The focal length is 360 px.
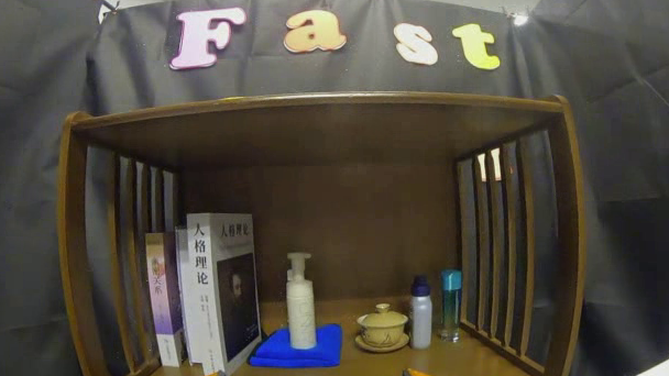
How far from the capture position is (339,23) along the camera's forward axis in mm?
1324

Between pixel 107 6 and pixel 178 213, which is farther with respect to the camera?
pixel 107 6

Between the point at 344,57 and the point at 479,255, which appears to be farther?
the point at 344,57

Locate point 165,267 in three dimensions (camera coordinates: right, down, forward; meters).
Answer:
(-0.242, 0.127, 0.465)

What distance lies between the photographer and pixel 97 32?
1140mm

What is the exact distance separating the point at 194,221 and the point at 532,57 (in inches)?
61.76

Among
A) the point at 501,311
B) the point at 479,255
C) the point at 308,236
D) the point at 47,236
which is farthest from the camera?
the point at 47,236

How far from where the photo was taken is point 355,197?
67.0 cm

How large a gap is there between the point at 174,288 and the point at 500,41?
5.410 feet

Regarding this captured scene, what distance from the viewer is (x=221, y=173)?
2.170 ft

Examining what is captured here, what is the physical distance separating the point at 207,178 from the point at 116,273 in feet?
1.04

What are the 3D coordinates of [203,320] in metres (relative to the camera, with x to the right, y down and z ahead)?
(-0.174, 0.199, 0.425)

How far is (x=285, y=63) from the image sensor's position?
4.101ft

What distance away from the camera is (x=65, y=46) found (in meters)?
0.95

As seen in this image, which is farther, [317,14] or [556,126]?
[317,14]

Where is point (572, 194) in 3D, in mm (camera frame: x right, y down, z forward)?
(260, 0, 332)

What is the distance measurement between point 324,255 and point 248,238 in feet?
0.51

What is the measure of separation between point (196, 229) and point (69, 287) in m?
0.19

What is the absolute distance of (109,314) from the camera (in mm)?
820

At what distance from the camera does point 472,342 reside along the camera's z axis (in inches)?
20.70

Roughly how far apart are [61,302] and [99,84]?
879 millimetres

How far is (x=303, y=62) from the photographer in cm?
125.7

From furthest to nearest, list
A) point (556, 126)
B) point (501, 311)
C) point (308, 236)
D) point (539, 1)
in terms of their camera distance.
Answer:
point (539, 1) → point (308, 236) → point (501, 311) → point (556, 126)
